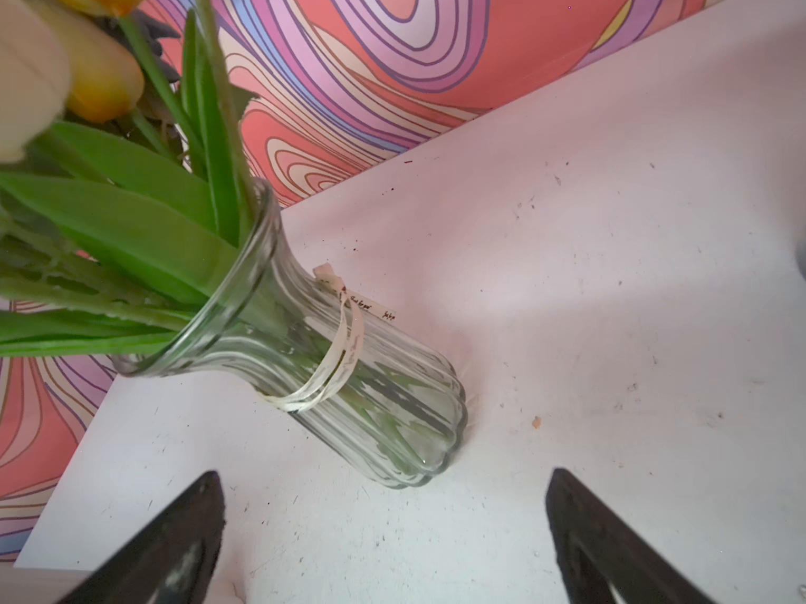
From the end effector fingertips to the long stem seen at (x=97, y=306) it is 0.120 m.
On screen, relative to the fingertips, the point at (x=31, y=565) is lower.
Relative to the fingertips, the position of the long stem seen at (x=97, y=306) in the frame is higher.
